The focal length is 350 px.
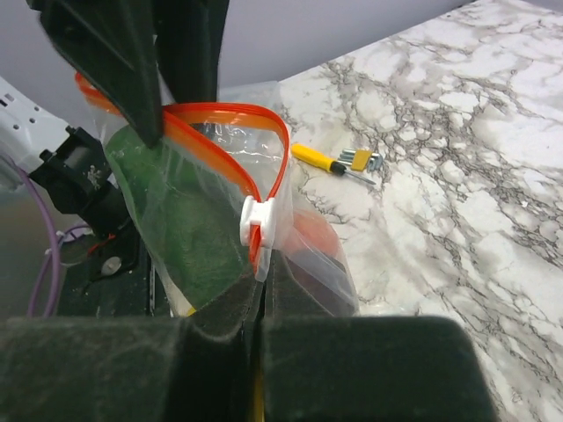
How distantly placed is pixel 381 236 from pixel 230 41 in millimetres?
496

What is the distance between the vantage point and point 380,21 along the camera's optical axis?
0.705 meters

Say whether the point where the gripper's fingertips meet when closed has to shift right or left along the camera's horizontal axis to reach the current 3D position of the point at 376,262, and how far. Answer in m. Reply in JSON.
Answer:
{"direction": "right", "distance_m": 0.103}

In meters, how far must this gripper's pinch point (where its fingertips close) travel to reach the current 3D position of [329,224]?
0.255

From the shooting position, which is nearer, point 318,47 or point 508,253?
point 508,253

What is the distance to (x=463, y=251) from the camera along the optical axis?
0.339 meters

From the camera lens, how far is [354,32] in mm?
707

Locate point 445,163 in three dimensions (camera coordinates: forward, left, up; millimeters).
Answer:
(420, -198, 61)

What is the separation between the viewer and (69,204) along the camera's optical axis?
0.432m

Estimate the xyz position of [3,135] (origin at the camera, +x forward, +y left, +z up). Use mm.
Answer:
(368, 303, 83)

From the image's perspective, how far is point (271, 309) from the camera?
8.4cm

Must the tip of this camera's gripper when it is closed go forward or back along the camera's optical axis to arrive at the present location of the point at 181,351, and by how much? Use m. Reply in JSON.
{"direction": "back", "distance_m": 0.114}

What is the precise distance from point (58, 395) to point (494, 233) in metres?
0.388

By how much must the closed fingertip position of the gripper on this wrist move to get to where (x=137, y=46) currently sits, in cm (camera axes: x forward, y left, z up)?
(0.3, 5.9, 9.4)

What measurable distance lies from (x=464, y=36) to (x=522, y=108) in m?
0.232

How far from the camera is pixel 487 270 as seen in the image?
0.320 m

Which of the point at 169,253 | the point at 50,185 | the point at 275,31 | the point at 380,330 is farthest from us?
the point at 275,31

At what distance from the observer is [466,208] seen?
371mm

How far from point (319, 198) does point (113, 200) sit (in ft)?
0.934

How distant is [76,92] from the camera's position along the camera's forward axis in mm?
655

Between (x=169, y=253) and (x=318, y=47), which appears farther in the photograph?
(x=318, y=47)

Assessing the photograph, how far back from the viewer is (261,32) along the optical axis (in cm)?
66.1

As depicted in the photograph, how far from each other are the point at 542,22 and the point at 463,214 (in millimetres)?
433

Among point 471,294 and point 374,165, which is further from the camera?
point 374,165

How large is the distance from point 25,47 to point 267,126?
654mm

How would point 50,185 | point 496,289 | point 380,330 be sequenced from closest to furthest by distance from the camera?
point 380,330, point 496,289, point 50,185

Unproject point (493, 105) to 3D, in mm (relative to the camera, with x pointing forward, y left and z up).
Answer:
(462, -284, 145)
